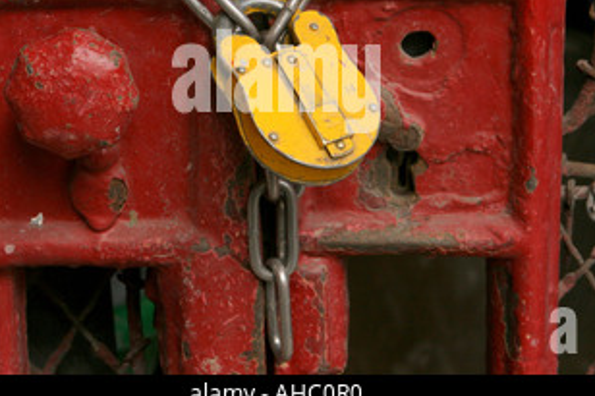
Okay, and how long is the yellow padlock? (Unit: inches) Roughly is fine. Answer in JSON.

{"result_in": 4}

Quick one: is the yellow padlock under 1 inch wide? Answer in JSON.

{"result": false}

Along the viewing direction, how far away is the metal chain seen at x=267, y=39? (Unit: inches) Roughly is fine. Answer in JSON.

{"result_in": 25}

